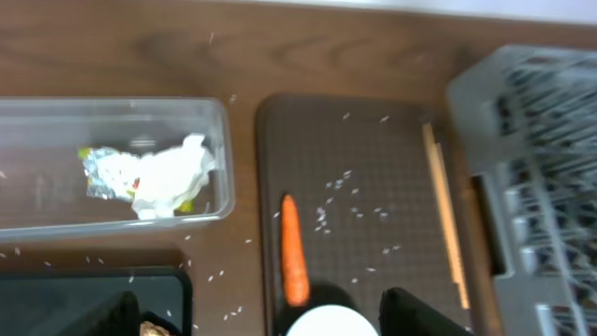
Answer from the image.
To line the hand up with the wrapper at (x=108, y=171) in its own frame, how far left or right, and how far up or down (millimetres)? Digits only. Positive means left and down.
(+176, +95)
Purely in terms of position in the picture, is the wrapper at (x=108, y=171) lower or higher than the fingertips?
higher
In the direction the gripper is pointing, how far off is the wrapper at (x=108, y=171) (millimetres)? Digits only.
297
